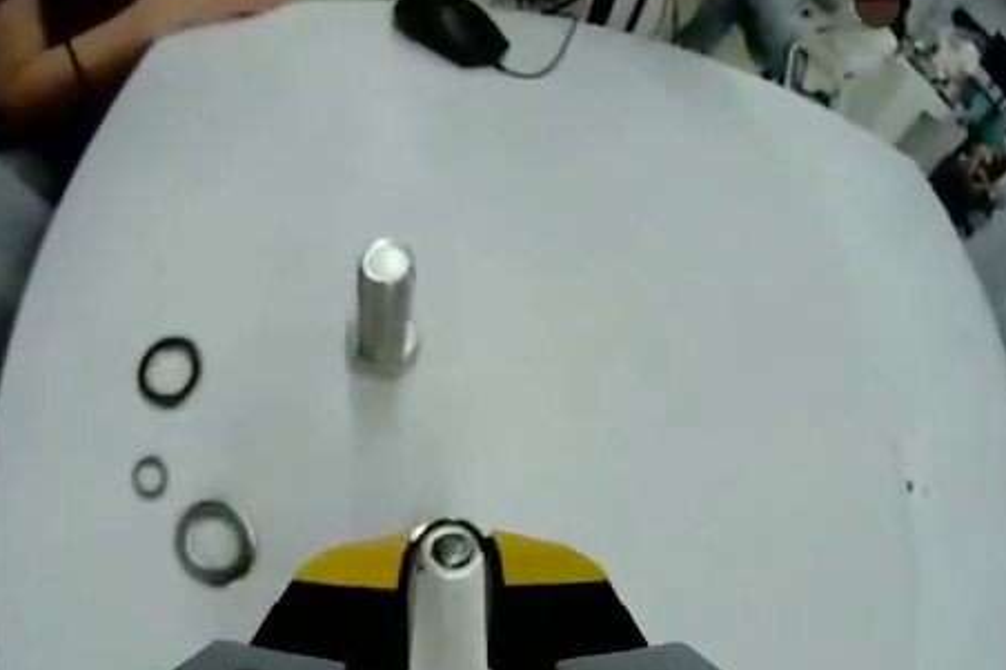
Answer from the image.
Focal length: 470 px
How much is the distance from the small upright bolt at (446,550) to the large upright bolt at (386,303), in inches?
around 3.3 in
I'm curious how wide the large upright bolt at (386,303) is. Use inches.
around 0.8 in
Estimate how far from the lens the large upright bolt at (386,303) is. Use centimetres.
around 16.0 cm
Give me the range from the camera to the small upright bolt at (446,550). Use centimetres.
around 12.6 cm
